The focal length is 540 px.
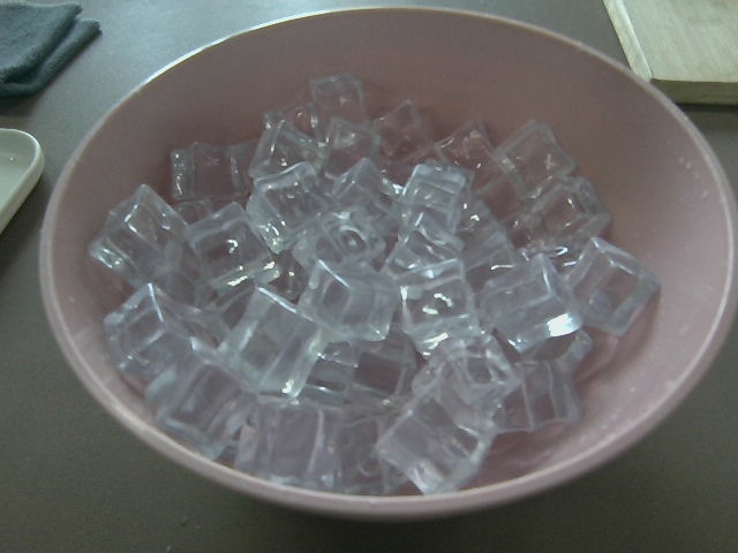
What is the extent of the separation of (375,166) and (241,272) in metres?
0.071

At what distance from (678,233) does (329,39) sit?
15.2 cm

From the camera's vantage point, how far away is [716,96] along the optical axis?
12.81 inches

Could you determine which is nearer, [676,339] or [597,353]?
[676,339]

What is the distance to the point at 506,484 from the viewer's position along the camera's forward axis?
110 mm

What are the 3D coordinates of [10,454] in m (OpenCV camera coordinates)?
(-0.145, 0.071, 0.215)

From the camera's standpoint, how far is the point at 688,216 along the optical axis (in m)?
0.176

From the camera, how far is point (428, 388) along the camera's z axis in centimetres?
15.4

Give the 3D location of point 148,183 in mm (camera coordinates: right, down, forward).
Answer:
(-81, -35, 196)

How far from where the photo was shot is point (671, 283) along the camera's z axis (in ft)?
0.563

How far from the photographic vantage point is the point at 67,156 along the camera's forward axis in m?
0.325

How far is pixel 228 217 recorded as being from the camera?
7.32 inches

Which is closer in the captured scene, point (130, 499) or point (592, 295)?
point (592, 295)

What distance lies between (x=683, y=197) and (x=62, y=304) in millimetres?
193

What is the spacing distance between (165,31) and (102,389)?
0.373 m

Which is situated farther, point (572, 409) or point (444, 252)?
point (444, 252)

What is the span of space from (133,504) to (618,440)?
0.175 m

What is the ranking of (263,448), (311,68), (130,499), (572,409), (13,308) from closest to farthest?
(263,448) < (572,409) < (130,499) < (311,68) < (13,308)

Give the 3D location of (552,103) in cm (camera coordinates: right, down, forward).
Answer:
(7.5, -7.2, 21.9)

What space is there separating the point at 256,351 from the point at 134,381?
0.110 ft

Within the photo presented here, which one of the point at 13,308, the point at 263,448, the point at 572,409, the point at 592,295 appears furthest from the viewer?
the point at 13,308

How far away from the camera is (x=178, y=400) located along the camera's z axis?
0.135 meters

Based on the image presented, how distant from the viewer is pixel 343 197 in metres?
0.204
